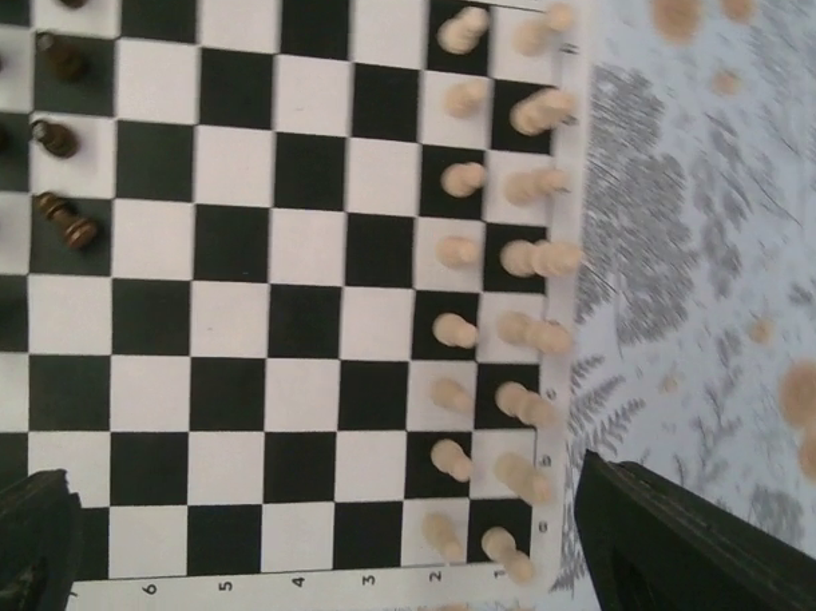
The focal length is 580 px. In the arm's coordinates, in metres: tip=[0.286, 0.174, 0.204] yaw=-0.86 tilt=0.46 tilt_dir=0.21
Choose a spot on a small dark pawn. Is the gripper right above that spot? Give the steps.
Small dark pawn: pixel (79, 229)
Going straight down, the gripper lands at: (255, 349)
Offset right in the picture ~ -0.078 m
Offset up in the picture ~ 0.058 m
Picture right, in the arm's axes = (cos(yaw), sin(yaw)) = (cos(-0.86), sin(-0.86)) = (0.652, -0.758)
Picture up, in the arm's axes = (-sin(yaw), cos(yaw)) = (0.758, 0.652)
Move = offset right * picture right + offset up * picture up = -0.078 * (0.652, -0.758) + 0.058 * (0.758, 0.652) = (-0.007, 0.097) m
Goal = tip + move = (0.286, 0.174) + (-0.007, 0.097) = (0.279, 0.271) m
Distance to move = sqrt((-0.007)**2 + 0.097**2) = 0.097 m
Lined up (within 0.02 m)? 0.097 >= 0.02, so no
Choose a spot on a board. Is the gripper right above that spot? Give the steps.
Board: pixel (206, 364)
Going straight down, the gripper lands at: (255, 349)
Offset right in the picture ~ -0.024 m
Offset up in the picture ~ -0.006 m
Picture right, in the arm's axes = (cos(yaw), sin(yaw)) = (cos(-0.86), sin(-0.86)) = (0.652, -0.758)
Picture up, in the arm's axes = (-sin(yaw), cos(yaw)) = (0.758, 0.652)
Move = offset right * picture right + offset up * picture up = -0.024 * (0.652, -0.758) + (-0.006) * (0.758, 0.652) = (-0.020, 0.014) m
Goal = tip + move = (0.286, 0.174) + (-0.020, 0.014) = (0.266, 0.188) m
Distance to move = sqrt((-0.020)**2 + 0.014**2) = 0.024 m
Lined up (within 0.02 m)? 0.024 >= 0.02, so no
